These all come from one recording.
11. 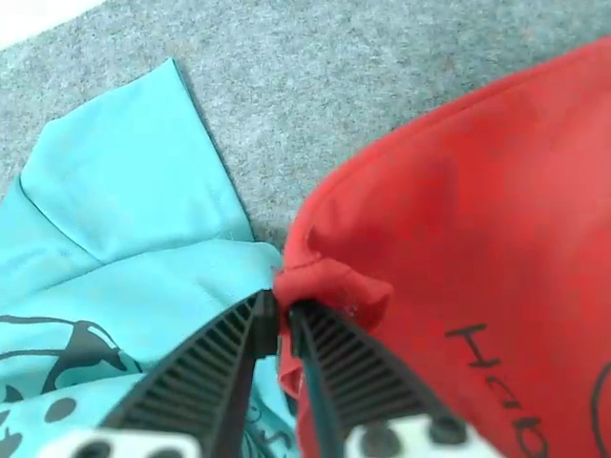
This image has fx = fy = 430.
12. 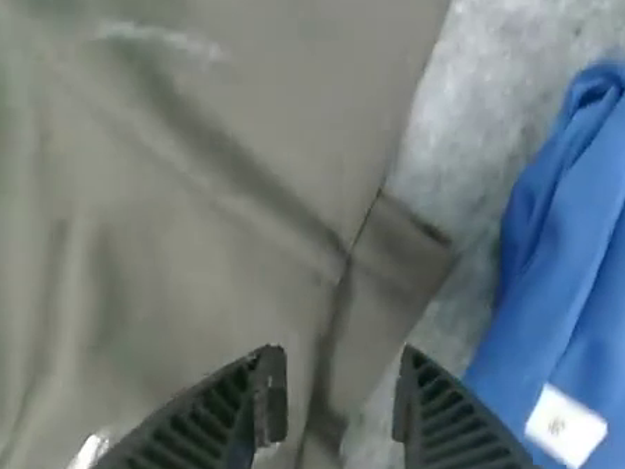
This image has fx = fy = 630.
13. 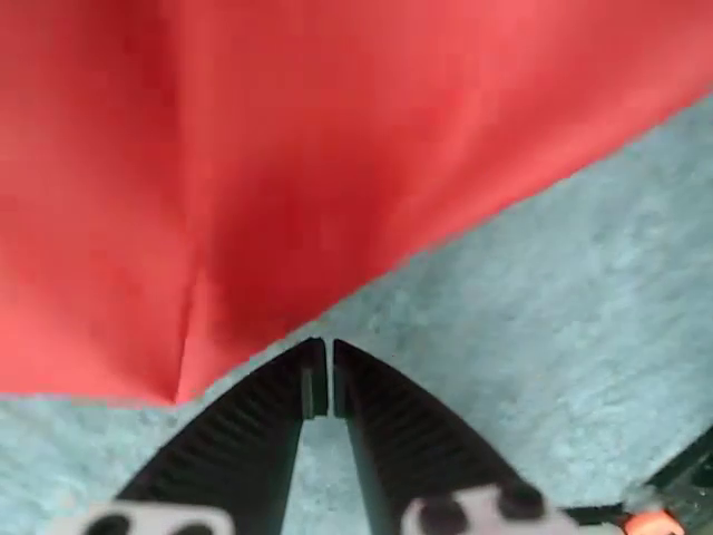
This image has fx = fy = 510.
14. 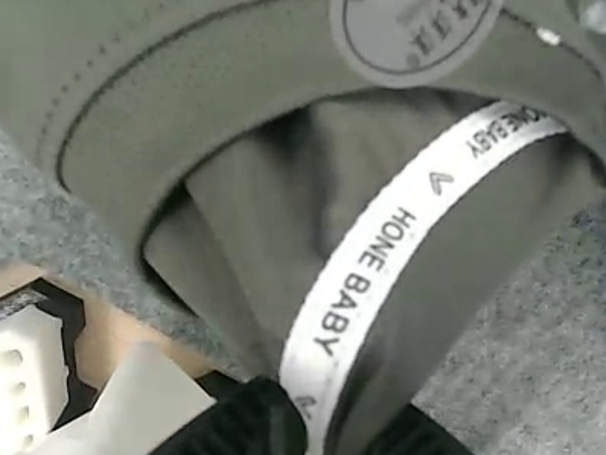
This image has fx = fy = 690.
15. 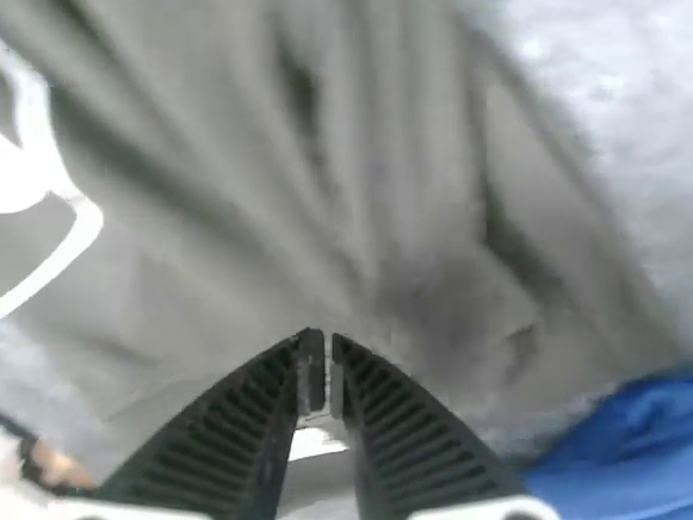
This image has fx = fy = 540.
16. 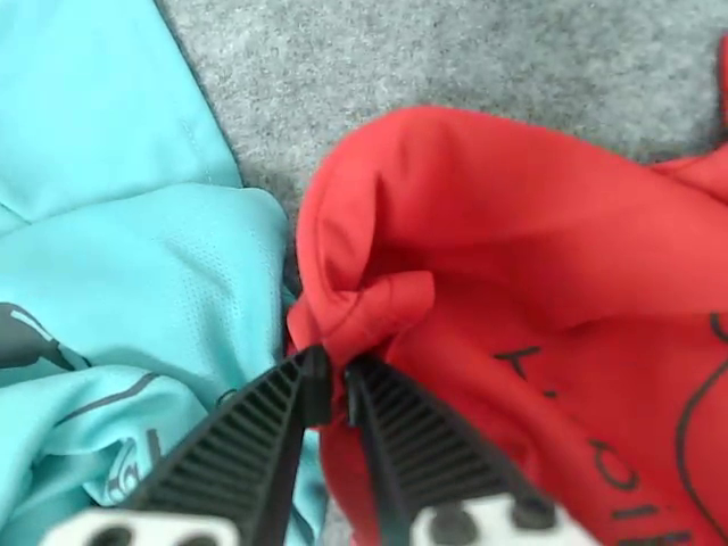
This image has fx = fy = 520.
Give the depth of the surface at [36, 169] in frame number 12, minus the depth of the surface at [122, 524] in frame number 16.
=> 9.1 cm
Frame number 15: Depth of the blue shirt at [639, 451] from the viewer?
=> 15.1 cm
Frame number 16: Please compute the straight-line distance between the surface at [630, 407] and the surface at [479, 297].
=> 5.0 cm
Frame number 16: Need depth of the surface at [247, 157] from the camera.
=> 18.0 cm
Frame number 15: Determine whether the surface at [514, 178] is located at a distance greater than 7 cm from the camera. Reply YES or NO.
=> YES
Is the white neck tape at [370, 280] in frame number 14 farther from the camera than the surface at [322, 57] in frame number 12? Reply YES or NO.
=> NO
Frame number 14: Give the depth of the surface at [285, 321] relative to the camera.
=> 11.2 cm
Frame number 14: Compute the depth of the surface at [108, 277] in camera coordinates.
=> 18.8 cm
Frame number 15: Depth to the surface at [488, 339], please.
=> 15.8 cm
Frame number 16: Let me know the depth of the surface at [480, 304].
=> 14.4 cm
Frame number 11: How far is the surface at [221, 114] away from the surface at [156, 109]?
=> 3.5 cm
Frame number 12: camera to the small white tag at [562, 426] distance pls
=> 15.8 cm
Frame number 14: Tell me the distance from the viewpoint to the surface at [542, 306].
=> 19.1 cm
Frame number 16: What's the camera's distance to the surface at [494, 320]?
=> 14.5 cm
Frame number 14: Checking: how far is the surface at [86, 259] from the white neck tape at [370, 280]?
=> 10.5 cm
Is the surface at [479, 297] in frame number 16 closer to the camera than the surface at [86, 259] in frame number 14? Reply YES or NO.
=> YES
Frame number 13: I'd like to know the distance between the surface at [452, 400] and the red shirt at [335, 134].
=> 11.0 cm
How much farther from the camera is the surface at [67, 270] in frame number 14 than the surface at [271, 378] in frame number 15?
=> 7.5 cm
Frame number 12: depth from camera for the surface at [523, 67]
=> 17.3 cm
